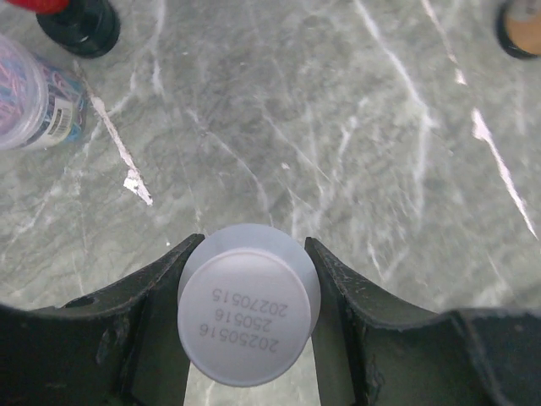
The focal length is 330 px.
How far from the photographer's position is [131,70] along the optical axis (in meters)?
0.215

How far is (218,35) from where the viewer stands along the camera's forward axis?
0.214 m

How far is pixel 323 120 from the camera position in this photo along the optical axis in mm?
221

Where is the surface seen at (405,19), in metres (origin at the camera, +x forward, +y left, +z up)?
(0.217, -0.090, 0.123)

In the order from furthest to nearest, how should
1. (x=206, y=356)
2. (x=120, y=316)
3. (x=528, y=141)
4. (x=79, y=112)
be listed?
(x=528, y=141) > (x=79, y=112) > (x=206, y=356) > (x=120, y=316)

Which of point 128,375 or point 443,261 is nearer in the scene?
point 128,375

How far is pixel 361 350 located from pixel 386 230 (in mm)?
176

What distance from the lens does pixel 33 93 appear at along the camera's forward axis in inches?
6.52

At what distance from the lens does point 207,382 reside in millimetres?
236

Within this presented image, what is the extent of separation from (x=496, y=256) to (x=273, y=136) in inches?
7.09

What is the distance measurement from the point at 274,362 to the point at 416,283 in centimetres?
17.8

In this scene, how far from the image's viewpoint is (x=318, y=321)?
0.108 metres

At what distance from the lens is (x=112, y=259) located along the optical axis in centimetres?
22.6

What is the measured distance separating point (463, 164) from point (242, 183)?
0.153 m

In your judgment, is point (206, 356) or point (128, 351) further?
point (206, 356)

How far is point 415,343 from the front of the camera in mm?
44

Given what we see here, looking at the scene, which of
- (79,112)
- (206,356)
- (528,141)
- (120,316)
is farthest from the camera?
(528,141)

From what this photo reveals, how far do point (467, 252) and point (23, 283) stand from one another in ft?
1.021

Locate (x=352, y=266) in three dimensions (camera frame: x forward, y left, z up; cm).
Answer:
(23.1, -5.8, -4.2)

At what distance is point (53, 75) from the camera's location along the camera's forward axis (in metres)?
0.184

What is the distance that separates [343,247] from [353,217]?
22mm

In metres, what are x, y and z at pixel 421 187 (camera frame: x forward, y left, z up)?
(0.228, -0.105, 0.012)
